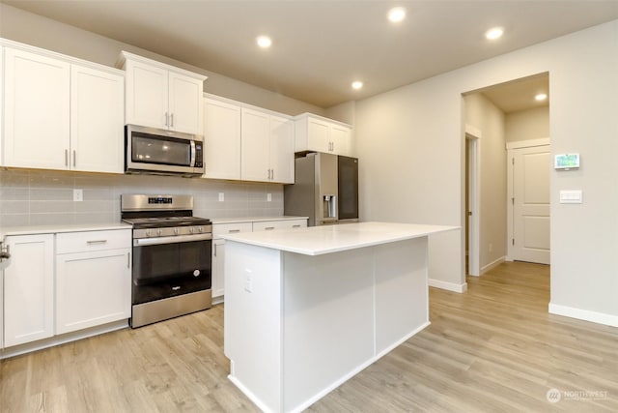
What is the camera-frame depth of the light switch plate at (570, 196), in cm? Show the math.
Edge pixels: (559, 196), (582, 196)
True span across the view ~ 22.0 cm
Apparent span = 582 - 559 = 23 px
Focal length ~ 300 px
Distance = focal length * true span / apparent span = 300 * 22.0 / 23 = 287.0 cm
